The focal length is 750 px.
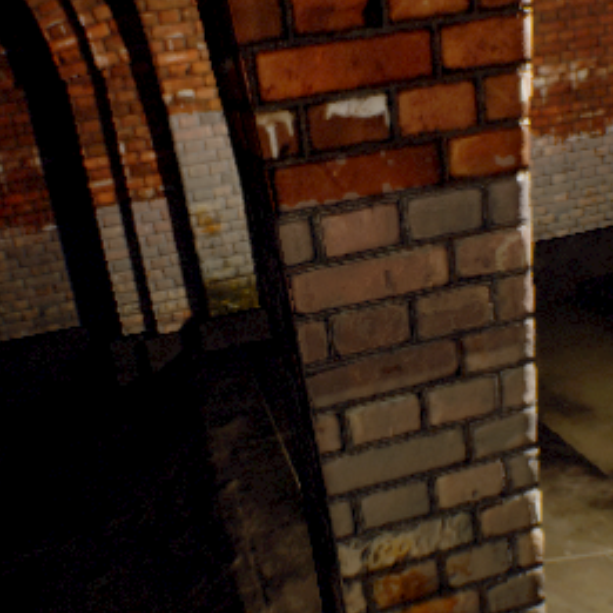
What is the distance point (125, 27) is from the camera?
544 cm

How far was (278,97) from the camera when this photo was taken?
1191 millimetres

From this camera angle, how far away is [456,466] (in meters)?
1.49

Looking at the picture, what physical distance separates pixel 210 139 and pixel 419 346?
4.50 metres

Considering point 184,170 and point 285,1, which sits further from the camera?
point 184,170

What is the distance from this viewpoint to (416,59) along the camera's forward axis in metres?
1.22

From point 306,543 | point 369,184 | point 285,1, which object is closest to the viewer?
point 285,1

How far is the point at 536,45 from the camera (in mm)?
6619

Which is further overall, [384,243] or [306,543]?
[306,543]

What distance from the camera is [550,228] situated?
23.5 feet

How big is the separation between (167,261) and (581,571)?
3837mm

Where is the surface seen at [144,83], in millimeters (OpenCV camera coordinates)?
(-1224, -1700, 5609)

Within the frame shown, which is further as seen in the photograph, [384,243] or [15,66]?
[15,66]

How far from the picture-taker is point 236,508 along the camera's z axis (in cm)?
376

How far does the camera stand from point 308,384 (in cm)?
136

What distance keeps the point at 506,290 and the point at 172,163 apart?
487cm

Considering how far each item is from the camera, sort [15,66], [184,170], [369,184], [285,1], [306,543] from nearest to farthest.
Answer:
[285,1]
[369,184]
[306,543]
[184,170]
[15,66]

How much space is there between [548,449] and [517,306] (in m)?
3.36

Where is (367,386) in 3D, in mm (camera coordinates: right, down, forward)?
(112, 143, 1391)

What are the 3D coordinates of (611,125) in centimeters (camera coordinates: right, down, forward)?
(289, -173, 699)

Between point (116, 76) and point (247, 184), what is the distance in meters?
4.46

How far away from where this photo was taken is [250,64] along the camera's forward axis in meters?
1.16

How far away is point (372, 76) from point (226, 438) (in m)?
3.52
